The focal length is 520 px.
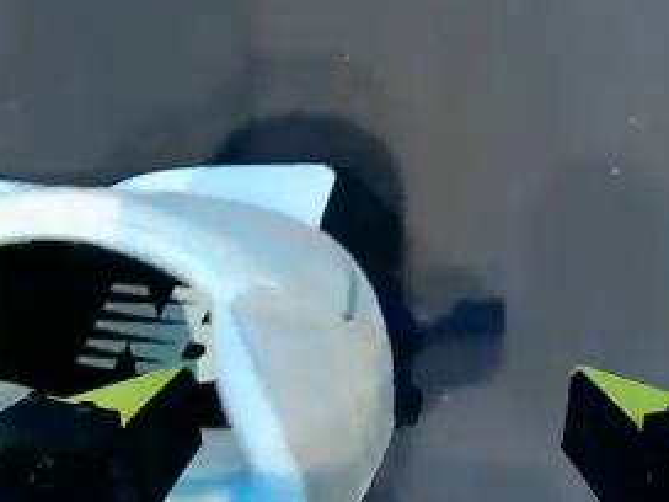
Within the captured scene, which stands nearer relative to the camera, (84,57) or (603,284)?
(84,57)

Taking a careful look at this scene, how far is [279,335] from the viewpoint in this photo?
0.279 feet

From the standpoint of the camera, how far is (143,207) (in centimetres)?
10.1

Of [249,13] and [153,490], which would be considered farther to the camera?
[249,13]

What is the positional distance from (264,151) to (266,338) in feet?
0.348

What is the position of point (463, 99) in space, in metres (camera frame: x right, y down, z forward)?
(0.046, -0.054, 0.175)

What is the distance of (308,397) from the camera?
3.09 inches

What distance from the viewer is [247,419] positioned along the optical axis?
71 mm

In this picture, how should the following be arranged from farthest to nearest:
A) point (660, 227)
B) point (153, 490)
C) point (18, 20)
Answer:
1. point (660, 227)
2. point (18, 20)
3. point (153, 490)

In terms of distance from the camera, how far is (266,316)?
0.285 ft

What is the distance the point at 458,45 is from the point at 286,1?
0.210ft

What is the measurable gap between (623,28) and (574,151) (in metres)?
0.058

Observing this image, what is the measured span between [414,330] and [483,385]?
38 millimetres

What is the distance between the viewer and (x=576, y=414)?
9.9cm

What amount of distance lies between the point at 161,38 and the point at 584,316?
7.65 inches

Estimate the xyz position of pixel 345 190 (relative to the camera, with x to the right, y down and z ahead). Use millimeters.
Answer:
(4, -21, 179)

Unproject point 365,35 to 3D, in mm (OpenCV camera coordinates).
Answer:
(10, -75, 170)

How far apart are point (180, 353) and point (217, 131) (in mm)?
77

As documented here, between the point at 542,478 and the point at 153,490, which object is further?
the point at 542,478

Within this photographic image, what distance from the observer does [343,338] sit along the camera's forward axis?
9.6cm

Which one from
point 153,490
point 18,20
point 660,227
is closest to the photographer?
point 153,490

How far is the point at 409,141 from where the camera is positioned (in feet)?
0.581

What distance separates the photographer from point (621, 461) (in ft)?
0.247
